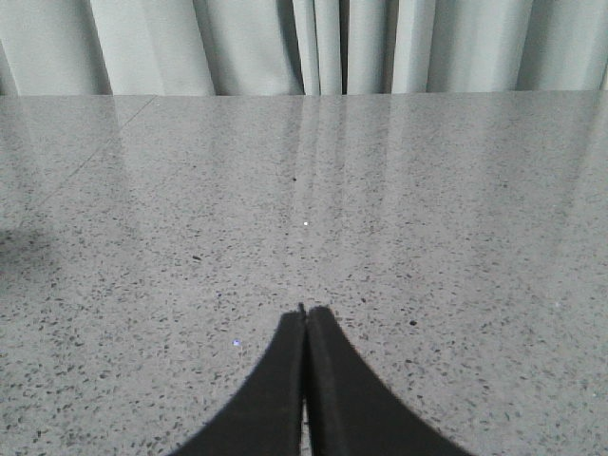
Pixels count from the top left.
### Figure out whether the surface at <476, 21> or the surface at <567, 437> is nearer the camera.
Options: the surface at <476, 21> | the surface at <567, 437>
the surface at <567, 437>

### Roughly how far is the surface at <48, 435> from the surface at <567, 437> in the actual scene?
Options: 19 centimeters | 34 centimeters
19 centimeters

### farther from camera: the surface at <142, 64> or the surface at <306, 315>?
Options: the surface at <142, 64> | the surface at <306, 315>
the surface at <142, 64>

